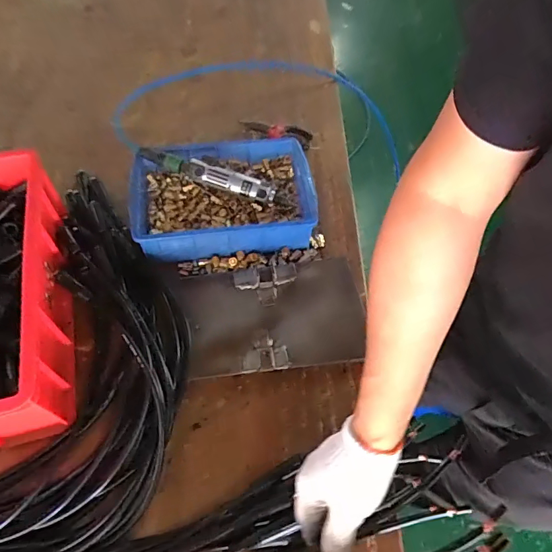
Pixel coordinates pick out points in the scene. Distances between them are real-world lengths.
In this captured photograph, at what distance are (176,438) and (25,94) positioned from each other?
87.2 cm

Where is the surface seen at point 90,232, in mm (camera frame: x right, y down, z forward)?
(-303, -70, 698)

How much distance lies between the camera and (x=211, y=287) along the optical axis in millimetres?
680

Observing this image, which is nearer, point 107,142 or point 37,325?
point 37,325

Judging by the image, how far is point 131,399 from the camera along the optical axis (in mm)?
564

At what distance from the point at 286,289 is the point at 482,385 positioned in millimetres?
307

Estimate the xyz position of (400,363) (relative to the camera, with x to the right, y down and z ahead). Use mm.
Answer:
(116, 82, 400)

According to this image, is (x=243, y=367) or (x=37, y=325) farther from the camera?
(x=243, y=367)

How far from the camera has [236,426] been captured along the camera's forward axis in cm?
58.9

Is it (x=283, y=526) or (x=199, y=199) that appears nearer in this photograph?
(x=283, y=526)

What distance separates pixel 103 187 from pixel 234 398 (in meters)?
0.475

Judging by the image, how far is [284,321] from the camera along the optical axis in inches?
26.04

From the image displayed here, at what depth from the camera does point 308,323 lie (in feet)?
2.238

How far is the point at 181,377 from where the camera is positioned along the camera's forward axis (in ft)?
1.989

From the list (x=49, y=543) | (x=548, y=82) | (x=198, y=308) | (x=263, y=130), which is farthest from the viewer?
(x=263, y=130)

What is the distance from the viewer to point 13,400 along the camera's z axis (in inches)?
18.03

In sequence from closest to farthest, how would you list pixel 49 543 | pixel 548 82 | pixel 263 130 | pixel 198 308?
1. pixel 548 82
2. pixel 49 543
3. pixel 198 308
4. pixel 263 130

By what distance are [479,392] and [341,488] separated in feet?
0.841

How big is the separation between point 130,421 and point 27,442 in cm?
14.0

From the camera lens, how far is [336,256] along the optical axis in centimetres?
73.9

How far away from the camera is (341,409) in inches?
23.54

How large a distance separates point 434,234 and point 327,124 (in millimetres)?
658

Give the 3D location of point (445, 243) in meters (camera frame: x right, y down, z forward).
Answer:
(0.149, -0.029, 0.376)
